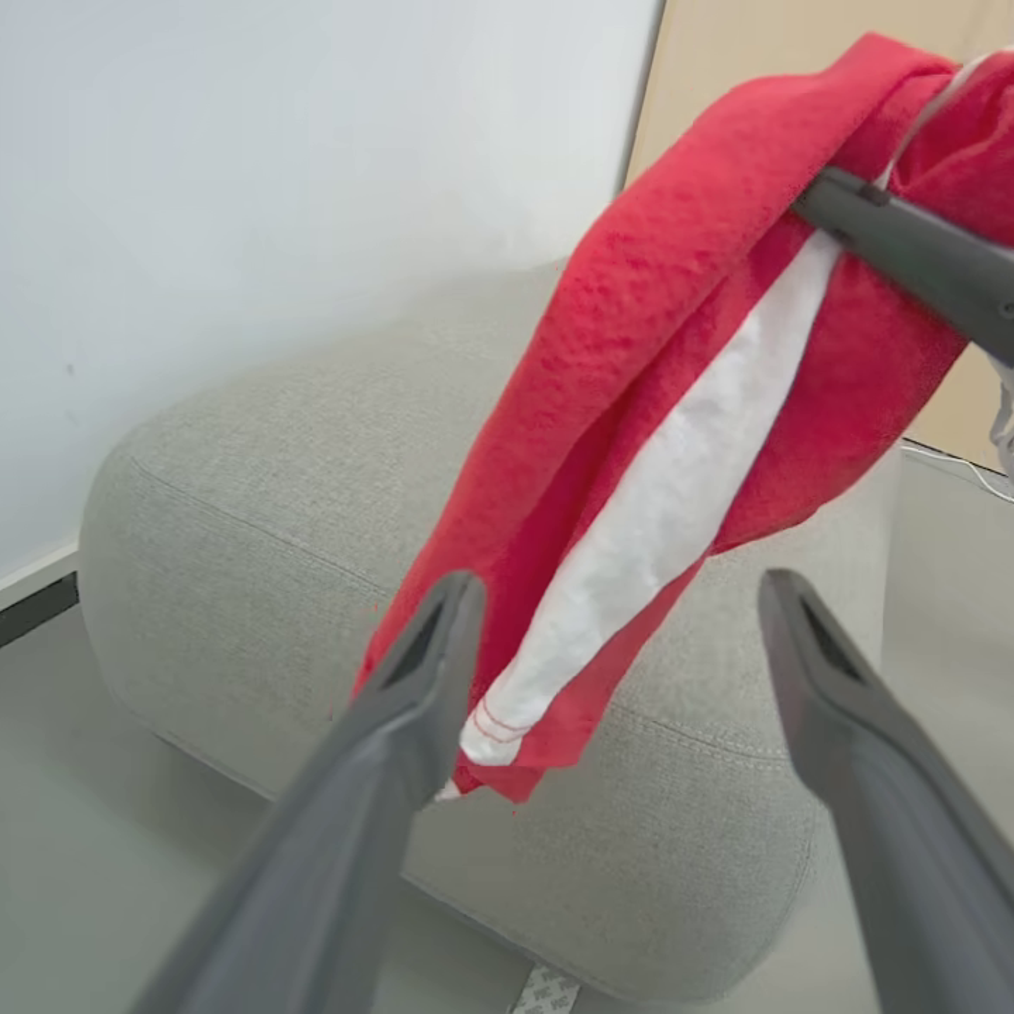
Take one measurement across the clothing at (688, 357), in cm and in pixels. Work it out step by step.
Actual size ≈ 10.3 cm
Endpoints: (577, 247), (830, 498)
Size in pixels = sqrt((830 - 577)^2 + (498 - 247)^2) = 356 px
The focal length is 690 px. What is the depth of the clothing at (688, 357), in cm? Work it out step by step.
Distance from the camera = focal length * actual size / size in pixels = 690 * 10.3 / 356 = 20.0 cm
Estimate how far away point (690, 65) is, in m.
1.373
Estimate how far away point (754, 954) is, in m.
0.407
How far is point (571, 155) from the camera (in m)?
1.297
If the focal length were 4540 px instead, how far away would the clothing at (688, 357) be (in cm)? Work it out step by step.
Distance from the camera = focal length * actual size / size in pixels = 4540 * 10.3 / 356 = 131.4 cm
